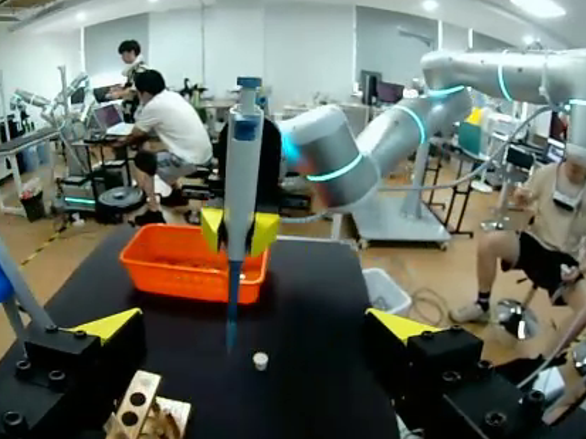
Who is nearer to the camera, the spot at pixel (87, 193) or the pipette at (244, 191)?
The pipette at (244, 191)
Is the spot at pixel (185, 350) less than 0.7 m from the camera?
Yep
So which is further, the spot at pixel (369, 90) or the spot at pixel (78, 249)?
The spot at pixel (369, 90)
